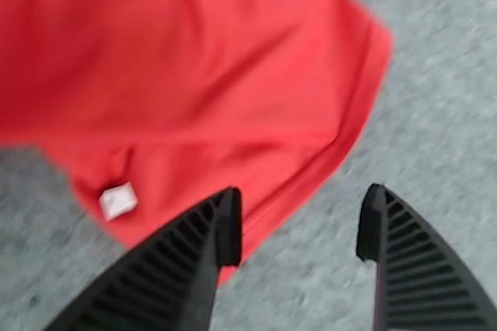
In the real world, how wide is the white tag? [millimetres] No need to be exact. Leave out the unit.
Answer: 18
